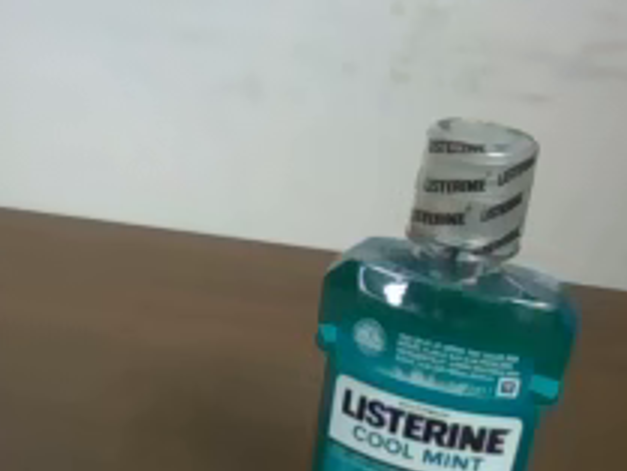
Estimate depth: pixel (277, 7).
About 58.4 centimetres from the camera.

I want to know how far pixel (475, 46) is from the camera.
Roughly 58.4 centimetres.

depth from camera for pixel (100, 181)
Roughly 63.3 centimetres.

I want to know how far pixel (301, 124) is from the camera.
Roughly 60.8 centimetres from the viewpoint.

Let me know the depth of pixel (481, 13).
I'd say 57.6 centimetres.

